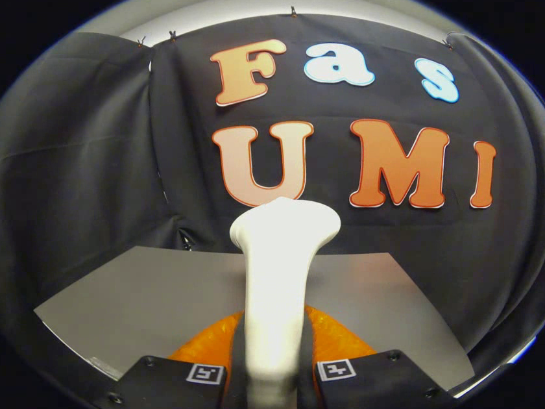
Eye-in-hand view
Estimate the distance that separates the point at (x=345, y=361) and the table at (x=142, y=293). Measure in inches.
10.7
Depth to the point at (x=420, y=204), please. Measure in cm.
59.0
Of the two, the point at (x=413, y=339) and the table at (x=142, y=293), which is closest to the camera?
point at (x=413, y=339)
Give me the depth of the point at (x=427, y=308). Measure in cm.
16.6
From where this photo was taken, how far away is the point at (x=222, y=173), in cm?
73.7
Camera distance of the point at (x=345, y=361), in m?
0.059
